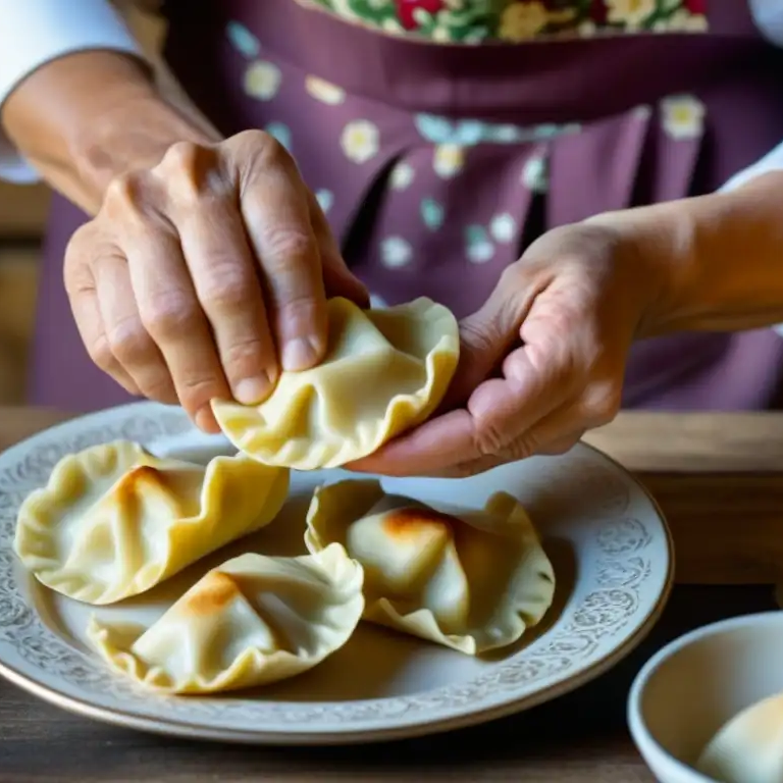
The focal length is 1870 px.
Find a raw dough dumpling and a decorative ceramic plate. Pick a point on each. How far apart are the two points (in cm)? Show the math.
Raw dough dumpling: at (242, 625), depth ≈ 65.5 cm
Decorative ceramic plate: at (352, 680), depth ≈ 65.4 cm
Gap across the image ≈ 4.3 cm
Depth gap = 65.5 - 65.4 = 0.1 cm
Total distance = √(gap across the image² + depth gap²) = √(4.3² + 0.1²) = 4.3 cm
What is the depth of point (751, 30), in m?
0.91
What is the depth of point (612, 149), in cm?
91.5
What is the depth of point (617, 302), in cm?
72.2
